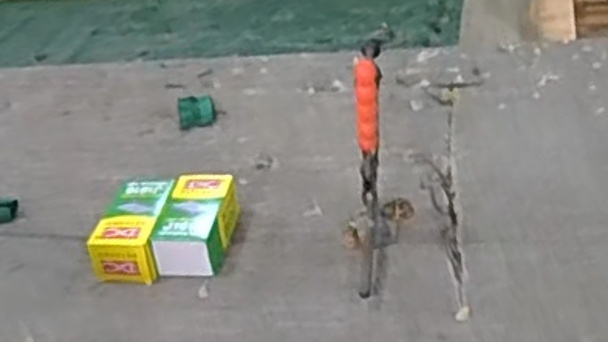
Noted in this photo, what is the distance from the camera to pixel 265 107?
3.946 ft

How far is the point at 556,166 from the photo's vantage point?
39.09 inches

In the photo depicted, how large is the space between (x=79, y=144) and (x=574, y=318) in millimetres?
688

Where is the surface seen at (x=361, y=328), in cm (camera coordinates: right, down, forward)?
(5.4, 14.9, 80.5)

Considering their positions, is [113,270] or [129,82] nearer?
[113,270]

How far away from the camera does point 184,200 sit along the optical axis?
3.084 ft

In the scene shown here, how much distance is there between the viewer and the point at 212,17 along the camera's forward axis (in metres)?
2.833

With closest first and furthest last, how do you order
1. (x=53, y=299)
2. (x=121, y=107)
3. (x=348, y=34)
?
(x=53, y=299) < (x=121, y=107) < (x=348, y=34)

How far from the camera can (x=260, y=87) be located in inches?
49.52

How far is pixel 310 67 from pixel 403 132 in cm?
24.9

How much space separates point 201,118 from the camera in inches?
46.80

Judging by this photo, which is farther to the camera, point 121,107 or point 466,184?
point 121,107

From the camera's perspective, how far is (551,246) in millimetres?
871

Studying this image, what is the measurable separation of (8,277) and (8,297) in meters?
0.035

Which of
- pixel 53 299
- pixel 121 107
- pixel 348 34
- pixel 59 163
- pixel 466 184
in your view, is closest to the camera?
pixel 53 299

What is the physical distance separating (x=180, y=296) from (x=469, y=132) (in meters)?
0.432

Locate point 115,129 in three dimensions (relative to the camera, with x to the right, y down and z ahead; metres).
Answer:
(-0.258, -0.057, 1.184)

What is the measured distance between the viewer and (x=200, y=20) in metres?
2.825

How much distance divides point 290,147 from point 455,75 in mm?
278

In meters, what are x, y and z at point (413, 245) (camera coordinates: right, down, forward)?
(0.115, 0.078, 0.898)

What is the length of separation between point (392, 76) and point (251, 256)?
0.416 metres

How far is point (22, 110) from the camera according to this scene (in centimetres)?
125.5
